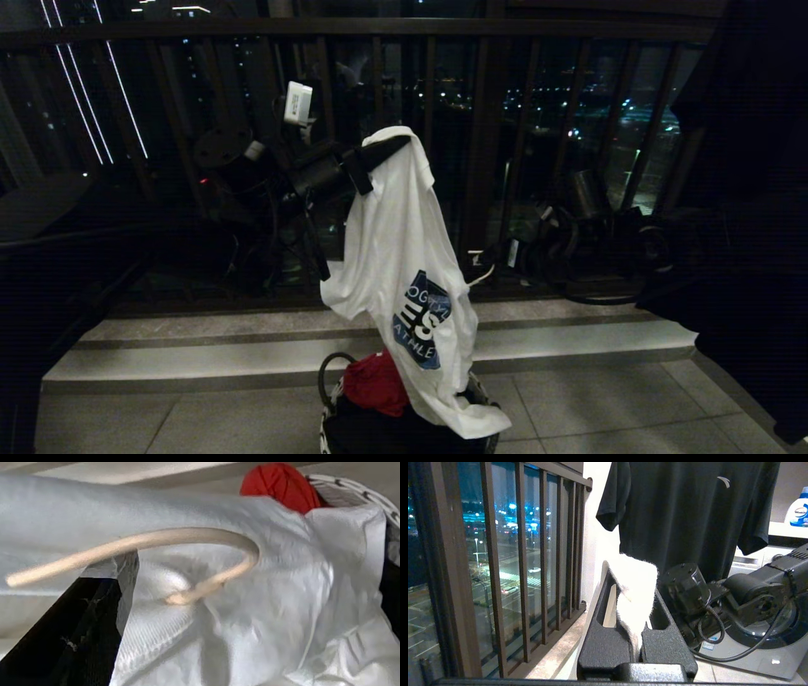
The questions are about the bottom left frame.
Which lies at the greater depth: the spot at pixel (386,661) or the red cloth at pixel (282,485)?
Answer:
The red cloth at pixel (282,485)
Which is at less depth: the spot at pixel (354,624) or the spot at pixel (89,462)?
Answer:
The spot at pixel (354,624)
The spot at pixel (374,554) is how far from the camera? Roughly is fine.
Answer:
41 cm
